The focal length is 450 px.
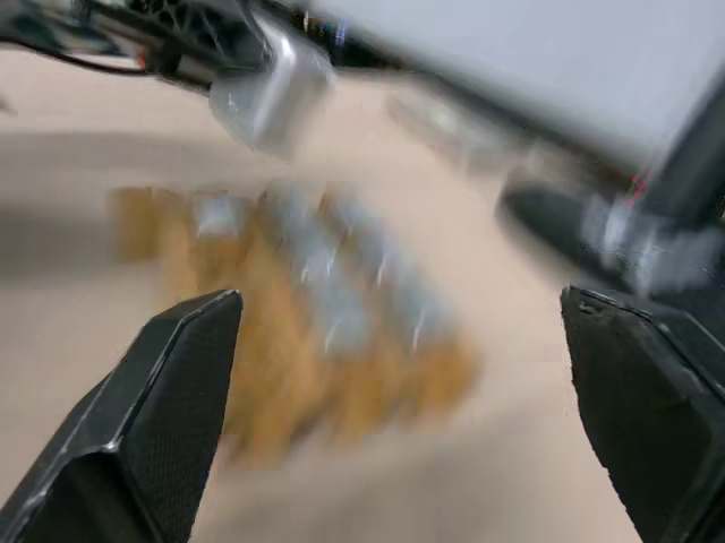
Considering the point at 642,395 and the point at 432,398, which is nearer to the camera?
the point at 642,395

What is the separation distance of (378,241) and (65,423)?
22.1 centimetres

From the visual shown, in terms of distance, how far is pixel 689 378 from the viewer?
0.203 feet

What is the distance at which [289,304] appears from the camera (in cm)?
21.7

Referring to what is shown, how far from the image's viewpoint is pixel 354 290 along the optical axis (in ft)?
0.764

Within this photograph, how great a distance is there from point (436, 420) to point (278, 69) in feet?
0.574

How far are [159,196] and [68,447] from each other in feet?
0.744

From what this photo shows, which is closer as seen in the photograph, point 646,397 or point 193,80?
point 646,397

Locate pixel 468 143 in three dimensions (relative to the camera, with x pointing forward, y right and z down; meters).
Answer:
(0.558, 0.141, -0.161)

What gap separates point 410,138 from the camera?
0.552 meters

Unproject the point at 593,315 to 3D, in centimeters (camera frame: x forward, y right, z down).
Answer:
(8.5, 4.5, 0.8)

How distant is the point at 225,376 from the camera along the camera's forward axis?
0.092 m

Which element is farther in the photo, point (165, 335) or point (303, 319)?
point (303, 319)

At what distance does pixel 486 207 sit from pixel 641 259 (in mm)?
144

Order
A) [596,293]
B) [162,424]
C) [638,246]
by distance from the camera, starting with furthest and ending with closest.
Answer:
[638,246]
[596,293]
[162,424]

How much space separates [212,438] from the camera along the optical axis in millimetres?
82

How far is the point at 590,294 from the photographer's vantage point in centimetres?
8.8

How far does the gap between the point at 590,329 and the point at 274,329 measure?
0.144 meters

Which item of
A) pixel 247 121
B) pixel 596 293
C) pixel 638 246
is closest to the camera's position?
pixel 596 293

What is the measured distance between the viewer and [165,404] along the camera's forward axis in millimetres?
65

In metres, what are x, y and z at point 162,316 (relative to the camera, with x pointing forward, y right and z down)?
(0.079, -0.034, 0.008)

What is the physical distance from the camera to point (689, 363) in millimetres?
64
